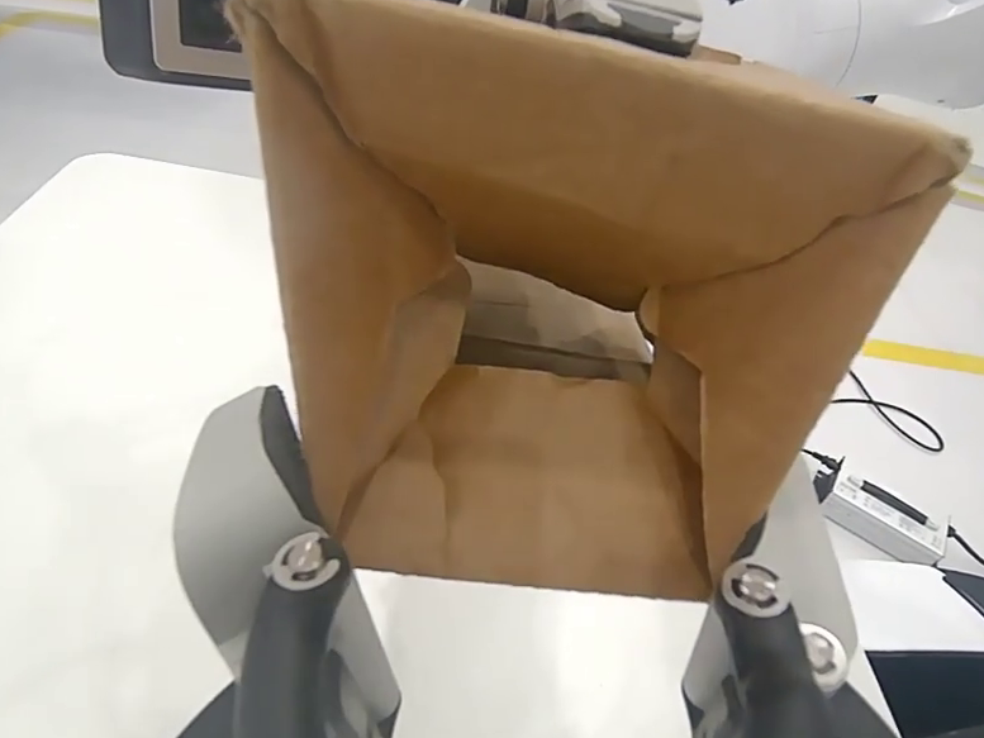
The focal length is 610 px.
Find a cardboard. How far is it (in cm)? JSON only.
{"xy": [486, 417], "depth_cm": 10.4}
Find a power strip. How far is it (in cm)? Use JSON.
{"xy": [857, 505], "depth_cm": 121.0}
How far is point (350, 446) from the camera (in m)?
0.093
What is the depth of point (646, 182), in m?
0.073
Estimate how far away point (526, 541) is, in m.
0.103
